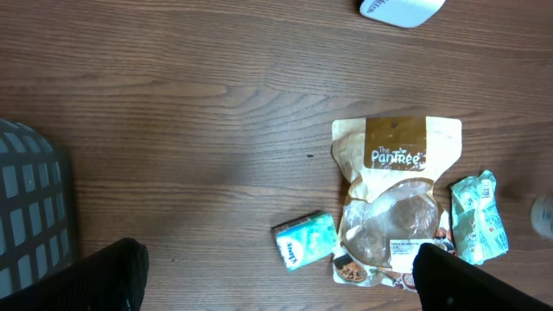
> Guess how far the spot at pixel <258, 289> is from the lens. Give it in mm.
approximately 371 mm
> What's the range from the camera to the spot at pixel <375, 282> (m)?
approximately 0.355 m
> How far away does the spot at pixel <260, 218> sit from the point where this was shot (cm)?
approximately 36.5 cm
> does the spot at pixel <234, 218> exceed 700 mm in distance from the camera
no
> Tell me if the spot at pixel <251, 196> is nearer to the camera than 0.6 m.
yes
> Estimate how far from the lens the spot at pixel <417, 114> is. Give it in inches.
approximately 15.6 in
